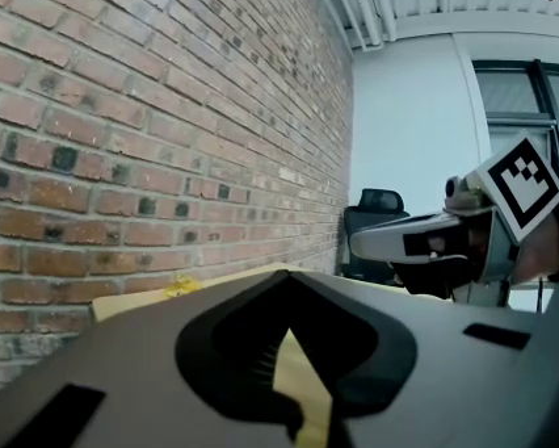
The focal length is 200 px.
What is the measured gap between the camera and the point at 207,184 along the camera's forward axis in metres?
0.493

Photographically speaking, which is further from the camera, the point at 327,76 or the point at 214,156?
the point at 327,76

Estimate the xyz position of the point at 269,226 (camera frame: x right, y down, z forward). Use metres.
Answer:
(-0.037, 0.011, 0.745)

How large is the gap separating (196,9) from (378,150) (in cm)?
158.4

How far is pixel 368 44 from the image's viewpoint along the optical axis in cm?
125.3

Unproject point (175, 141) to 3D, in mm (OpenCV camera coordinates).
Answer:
(-239, -177, 391)

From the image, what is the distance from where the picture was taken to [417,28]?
1034 mm

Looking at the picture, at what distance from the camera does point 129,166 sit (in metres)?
0.326

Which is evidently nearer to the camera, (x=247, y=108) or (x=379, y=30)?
(x=247, y=108)

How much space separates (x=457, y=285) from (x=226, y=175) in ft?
1.761

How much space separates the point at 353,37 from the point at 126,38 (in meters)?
2.163

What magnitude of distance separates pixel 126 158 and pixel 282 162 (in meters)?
0.550

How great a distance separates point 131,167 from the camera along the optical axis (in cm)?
33.1

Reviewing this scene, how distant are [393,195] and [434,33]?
1.654 m

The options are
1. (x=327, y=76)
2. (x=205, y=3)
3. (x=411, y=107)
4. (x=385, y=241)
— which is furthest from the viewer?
(x=411, y=107)

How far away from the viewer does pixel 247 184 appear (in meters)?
0.614

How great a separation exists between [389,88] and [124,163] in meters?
1.992

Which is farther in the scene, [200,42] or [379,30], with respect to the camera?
[379,30]

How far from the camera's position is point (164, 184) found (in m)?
0.398

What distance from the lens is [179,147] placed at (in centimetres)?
40.4

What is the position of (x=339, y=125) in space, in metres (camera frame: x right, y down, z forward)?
(0.430, -0.687, 1.249)

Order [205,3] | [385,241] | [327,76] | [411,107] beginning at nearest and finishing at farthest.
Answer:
[385,241] < [205,3] < [327,76] < [411,107]

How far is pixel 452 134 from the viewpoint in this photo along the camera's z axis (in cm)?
113.5
